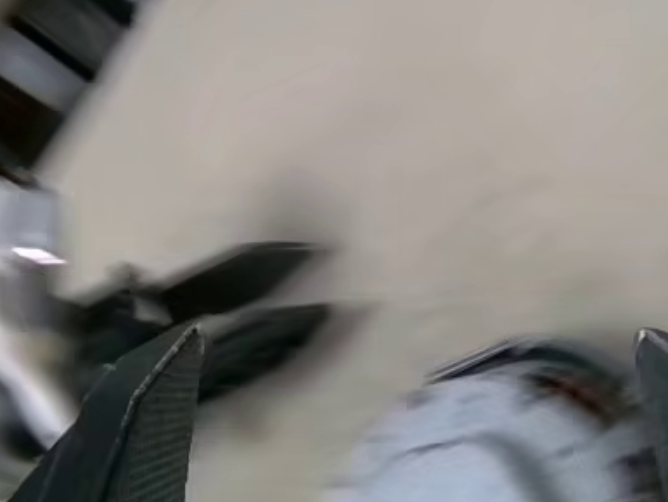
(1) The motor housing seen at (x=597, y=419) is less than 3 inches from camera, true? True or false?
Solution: false
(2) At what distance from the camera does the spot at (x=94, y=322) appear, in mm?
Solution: ~268 millimeters
